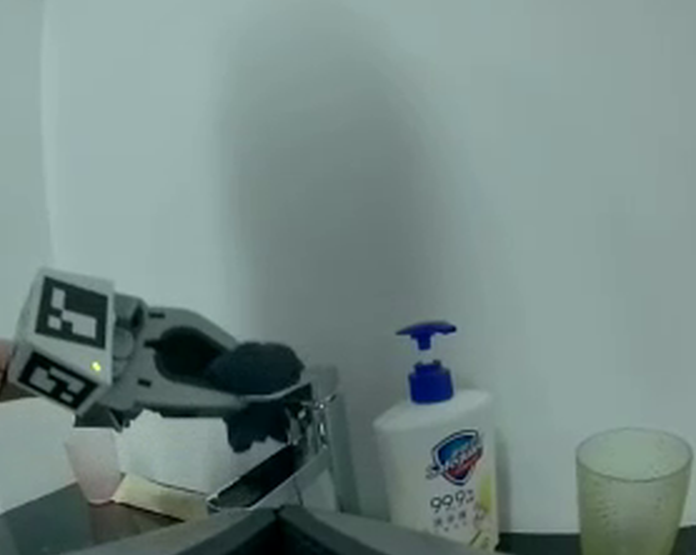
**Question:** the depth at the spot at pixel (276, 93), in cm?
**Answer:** 41.1 cm

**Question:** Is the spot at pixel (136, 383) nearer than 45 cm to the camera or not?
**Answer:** yep

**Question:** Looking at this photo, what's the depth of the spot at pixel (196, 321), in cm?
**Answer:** 31.8 cm

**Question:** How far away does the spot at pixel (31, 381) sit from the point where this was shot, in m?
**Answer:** 0.200 m

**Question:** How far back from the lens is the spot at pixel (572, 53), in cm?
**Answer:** 30.1 cm

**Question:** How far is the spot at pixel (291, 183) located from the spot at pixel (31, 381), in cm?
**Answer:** 31.2 cm

